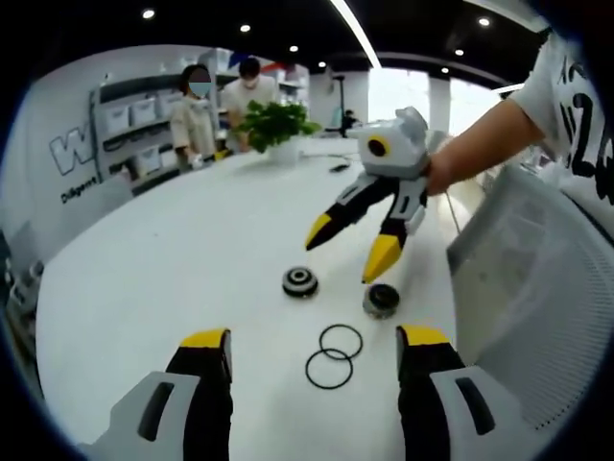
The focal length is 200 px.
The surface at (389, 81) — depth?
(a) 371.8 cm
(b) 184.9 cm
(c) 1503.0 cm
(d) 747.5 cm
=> (a) 371.8 cm
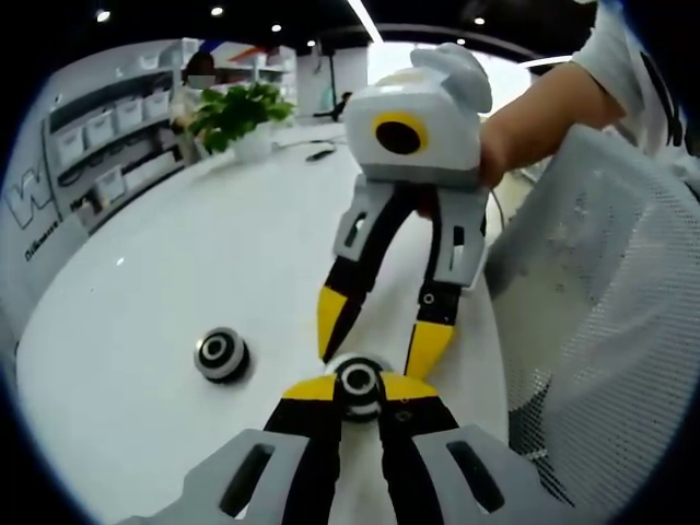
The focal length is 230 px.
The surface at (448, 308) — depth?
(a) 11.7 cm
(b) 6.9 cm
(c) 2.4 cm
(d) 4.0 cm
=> (a) 11.7 cm
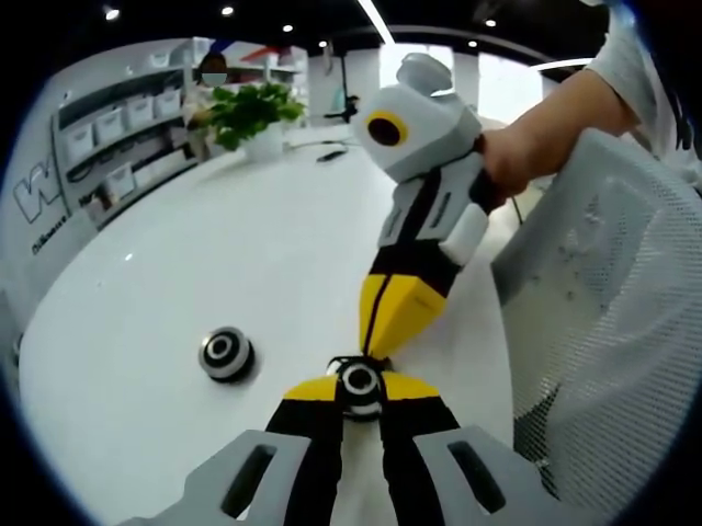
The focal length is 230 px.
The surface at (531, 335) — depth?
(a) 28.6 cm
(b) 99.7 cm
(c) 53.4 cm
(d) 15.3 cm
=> (b) 99.7 cm
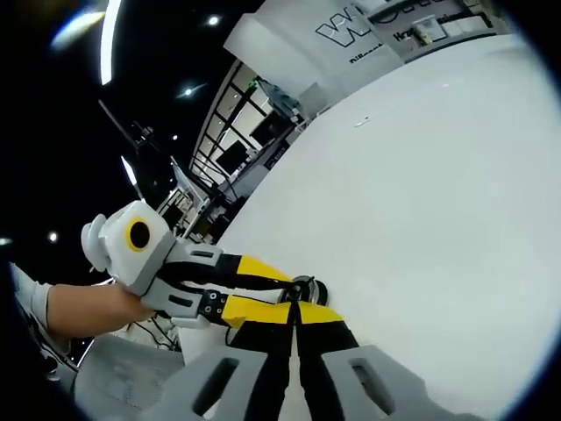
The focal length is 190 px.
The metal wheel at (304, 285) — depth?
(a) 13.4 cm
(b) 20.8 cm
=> (a) 13.4 cm
